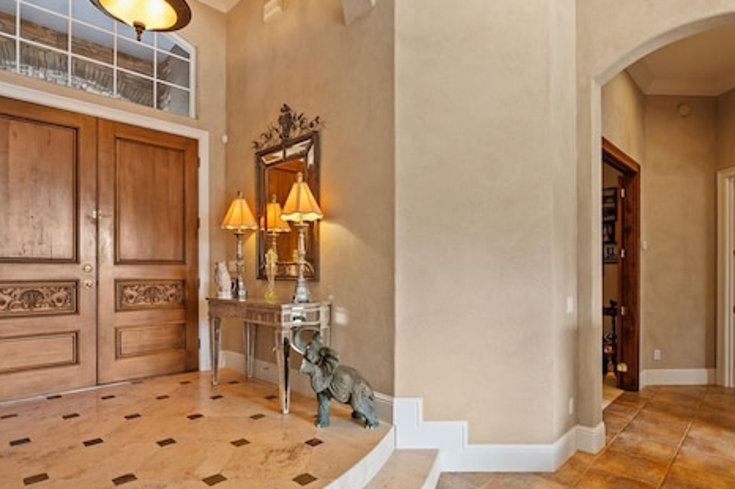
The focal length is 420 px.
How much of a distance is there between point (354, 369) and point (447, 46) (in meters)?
2.30

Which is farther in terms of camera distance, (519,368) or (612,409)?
(612,409)

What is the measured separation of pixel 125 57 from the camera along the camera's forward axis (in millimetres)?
4252

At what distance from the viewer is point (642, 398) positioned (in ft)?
14.6

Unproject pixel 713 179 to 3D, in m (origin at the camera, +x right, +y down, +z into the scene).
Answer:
(4.12, -0.76, 5.12)

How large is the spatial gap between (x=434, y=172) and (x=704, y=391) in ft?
14.3

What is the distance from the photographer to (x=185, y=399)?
133 inches

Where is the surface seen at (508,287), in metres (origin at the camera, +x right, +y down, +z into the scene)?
(0.94, 0.30, 2.80)

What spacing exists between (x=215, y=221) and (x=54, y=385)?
212cm

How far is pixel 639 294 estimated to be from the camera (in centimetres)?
478

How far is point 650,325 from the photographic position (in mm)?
5054

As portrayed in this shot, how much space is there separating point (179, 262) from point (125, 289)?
1.87ft

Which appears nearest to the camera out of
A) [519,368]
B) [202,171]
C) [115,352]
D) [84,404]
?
[519,368]

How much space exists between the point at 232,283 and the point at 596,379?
3.44m

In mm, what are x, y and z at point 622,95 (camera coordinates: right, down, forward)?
(2696, -1561, 4615)

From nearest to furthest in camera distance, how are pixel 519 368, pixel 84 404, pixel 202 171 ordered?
pixel 519 368 < pixel 84 404 < pixel 202 171

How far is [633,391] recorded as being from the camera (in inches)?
184

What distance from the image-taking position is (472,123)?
291cm

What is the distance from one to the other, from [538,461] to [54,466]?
2.90m

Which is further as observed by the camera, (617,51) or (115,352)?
(115,352)

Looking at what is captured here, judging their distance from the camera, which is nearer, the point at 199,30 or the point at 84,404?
the point at 84,404

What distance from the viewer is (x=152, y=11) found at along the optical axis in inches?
91.5

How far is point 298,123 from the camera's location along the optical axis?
3882 mm
